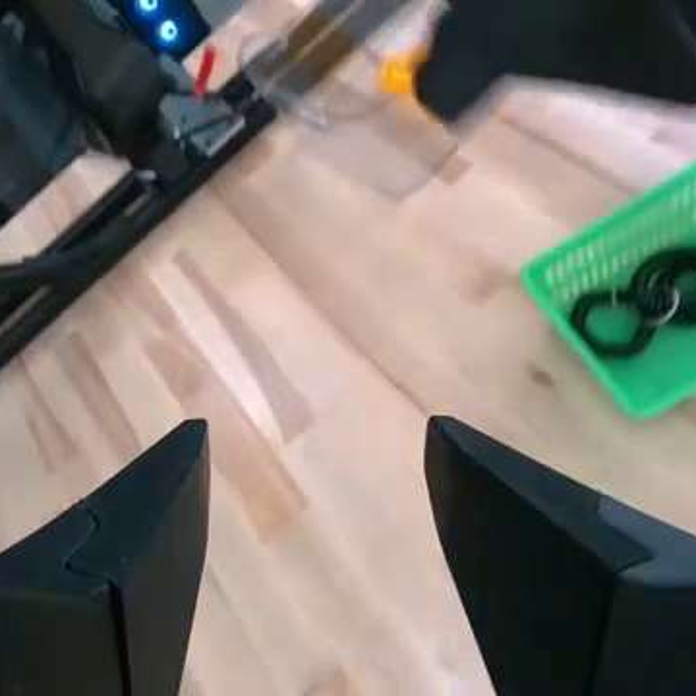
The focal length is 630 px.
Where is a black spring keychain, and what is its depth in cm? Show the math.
Pixel: (691, 289)
Edges: (649, 258), (676, 324)
Size in pixels = √((676 - 649)² + (324 - 258)²) = 71 px
Physical size ≈ 4.7 cm
Distance from the camera = focal length · physical size / size in pixels = 630 · 4.7 / 71 = 41.7 cm
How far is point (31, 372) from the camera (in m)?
0.62
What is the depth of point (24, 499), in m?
0.56
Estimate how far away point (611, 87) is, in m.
0.21
